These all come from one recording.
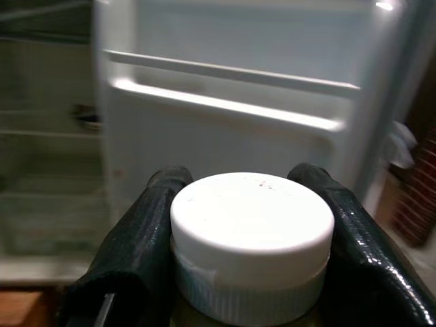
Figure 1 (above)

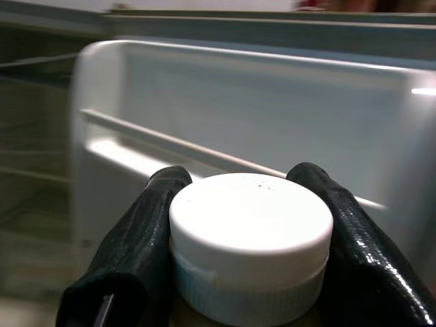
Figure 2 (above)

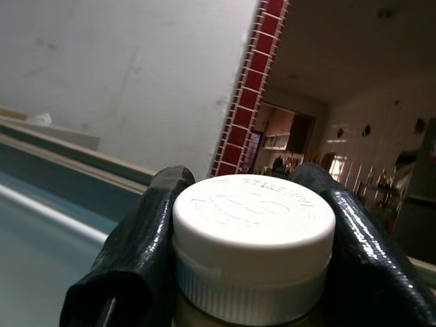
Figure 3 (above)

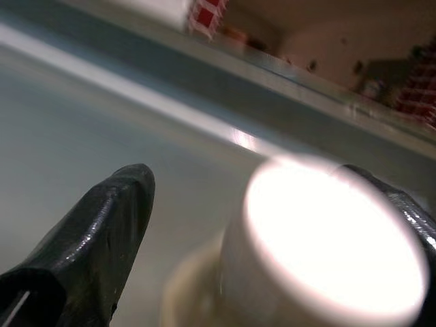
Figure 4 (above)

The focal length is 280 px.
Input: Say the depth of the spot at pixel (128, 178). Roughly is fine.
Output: 81 mm
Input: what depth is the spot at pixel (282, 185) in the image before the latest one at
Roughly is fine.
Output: 76 mm
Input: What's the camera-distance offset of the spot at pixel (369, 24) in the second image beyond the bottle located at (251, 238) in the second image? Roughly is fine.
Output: 179 mm
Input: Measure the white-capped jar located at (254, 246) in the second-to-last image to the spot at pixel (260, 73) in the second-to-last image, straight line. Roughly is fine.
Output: 883 mm
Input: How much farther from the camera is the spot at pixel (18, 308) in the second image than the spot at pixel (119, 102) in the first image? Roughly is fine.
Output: 445 mm
